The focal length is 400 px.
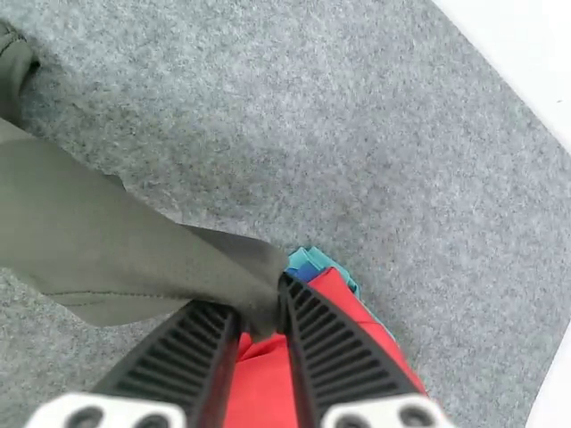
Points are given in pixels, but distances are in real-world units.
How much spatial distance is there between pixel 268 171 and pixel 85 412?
249 mm

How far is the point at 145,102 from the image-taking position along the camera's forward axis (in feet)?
0.90

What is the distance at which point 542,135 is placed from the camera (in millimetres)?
430

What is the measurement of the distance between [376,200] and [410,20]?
0.16 metres

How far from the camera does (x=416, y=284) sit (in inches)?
14.75

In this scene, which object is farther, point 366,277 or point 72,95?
point 366,277

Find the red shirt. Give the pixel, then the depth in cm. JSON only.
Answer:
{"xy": [268, 384], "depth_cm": 25.8}

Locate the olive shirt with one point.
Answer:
(90,242)

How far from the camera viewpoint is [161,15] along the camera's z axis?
0.902 ft

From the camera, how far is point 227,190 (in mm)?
298

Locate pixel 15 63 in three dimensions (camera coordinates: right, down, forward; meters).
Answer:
(-0.165, -0.089, 0.237)

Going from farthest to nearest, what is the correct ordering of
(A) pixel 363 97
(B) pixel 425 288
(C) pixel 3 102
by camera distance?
1. (B) pixel 425 288
2. (A) pixel 363 97
3. (C) pixel 3 102

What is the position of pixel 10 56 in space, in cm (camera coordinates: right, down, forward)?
(-16.7, -9.3, 23.5)

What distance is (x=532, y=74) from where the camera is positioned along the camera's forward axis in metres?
0.40

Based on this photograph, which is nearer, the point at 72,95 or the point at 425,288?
the point at 72,95

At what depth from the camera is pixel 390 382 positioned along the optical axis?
0.08 metres

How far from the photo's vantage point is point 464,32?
1.242ft

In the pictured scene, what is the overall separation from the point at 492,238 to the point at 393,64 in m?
0.20

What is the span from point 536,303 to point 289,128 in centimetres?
33.9
